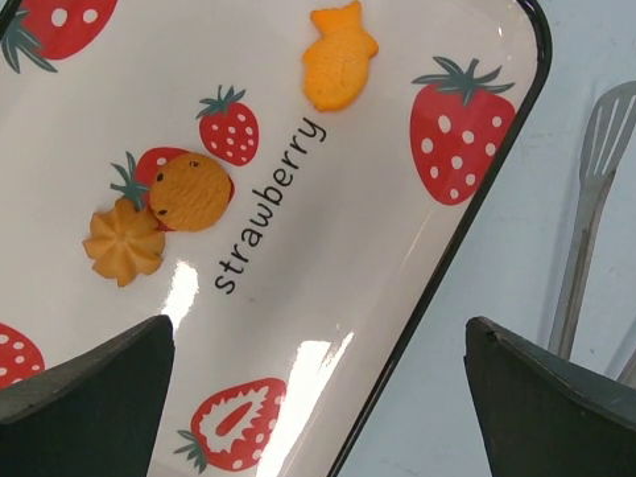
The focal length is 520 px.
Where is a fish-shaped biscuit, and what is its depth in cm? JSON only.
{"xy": [338, 56], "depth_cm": 27.8}
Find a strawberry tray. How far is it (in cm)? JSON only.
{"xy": [368, 251], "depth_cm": 29.6}
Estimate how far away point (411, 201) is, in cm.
29.7
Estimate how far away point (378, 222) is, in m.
0.30
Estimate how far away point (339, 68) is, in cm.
27.7
